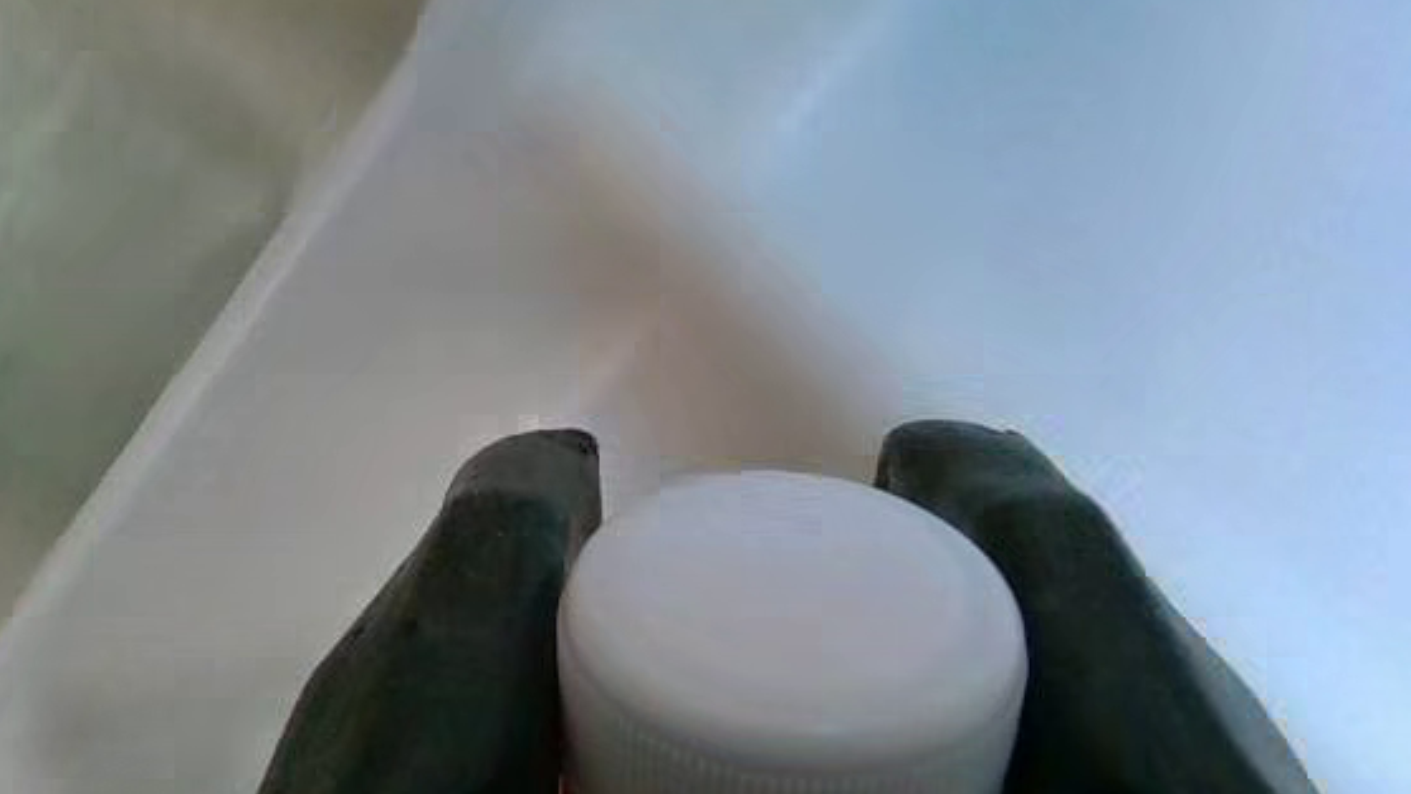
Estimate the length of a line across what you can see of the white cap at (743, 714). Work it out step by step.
Actual size ≈ 2.6 cm
Endpoints: (563, 679), (1004, 767)
Size in the image = √((1004 − 563)² + (767 − 679)²) = 450 px
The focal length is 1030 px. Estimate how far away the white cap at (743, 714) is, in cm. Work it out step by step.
Distance from the camera = focal length × actual size ÷ size in the image = 1030 × 2.6 ÷ 450 = 6.0 cm
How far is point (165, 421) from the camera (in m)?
0.200
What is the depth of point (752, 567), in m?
0.066
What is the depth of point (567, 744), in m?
0.062
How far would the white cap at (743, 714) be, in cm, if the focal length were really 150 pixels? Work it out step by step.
Distance from the camera = focal length × actual size ÷ size in the image = 150 × 2.6 ÷ 450 = 0.9 cm
